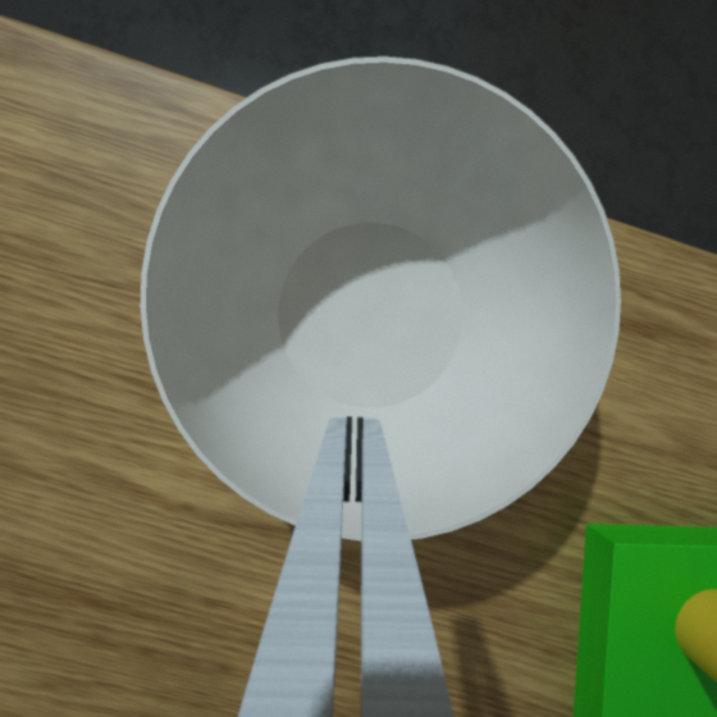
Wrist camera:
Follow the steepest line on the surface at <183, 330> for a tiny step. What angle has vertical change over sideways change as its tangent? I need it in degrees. Around 74°.
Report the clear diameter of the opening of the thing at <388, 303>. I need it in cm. Around 17 centimetres.
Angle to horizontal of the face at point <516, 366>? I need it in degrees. Around 55°.
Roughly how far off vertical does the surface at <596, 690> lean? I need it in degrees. Around 0°.
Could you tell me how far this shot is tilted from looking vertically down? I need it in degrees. Around 4°.
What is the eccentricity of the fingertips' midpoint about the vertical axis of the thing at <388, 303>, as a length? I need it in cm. Around 4 centimetres.
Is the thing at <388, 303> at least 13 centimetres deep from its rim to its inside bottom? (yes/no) No.
